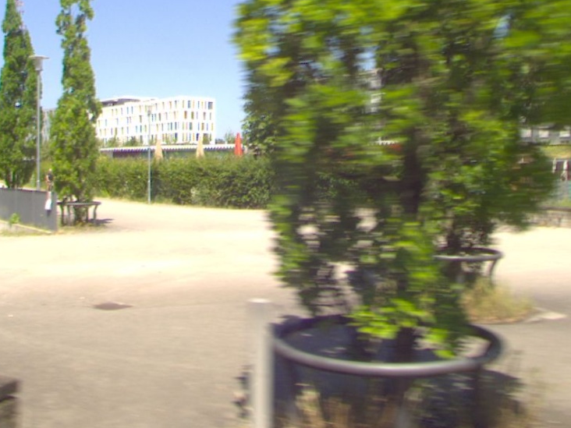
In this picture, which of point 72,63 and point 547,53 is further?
point 72,63

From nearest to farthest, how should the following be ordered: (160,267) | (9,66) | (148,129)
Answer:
(160,267), (9,66), (148,129)

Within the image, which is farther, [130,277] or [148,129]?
[148,129]

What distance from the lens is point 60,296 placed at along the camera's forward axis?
10.0m

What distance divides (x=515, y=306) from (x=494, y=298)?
0.23m

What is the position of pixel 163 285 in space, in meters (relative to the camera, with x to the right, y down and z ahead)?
(-1.77, 0.99, 11.01)

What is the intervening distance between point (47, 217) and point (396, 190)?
15.6 m

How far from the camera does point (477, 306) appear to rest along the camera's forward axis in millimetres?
8216

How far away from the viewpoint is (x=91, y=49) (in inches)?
782

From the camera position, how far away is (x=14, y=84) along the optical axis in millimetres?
24584

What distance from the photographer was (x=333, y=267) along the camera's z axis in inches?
144

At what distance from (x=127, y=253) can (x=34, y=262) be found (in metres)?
1.92

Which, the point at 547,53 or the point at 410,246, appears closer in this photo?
the point at 547,53

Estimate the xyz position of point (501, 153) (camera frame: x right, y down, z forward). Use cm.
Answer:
(119, -32, 428)

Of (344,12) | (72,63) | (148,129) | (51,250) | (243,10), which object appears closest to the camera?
(344,12)

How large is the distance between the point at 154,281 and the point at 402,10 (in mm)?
8733

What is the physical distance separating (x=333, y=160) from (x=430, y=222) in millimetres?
977

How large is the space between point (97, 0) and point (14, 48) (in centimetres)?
624

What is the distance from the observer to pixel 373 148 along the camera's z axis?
3.28 metres

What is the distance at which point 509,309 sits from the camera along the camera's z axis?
829 cm

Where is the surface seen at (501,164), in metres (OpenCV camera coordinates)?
(1.19, -0.27, 4.28)

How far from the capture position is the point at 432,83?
406cm

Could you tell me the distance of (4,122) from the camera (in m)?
24.5
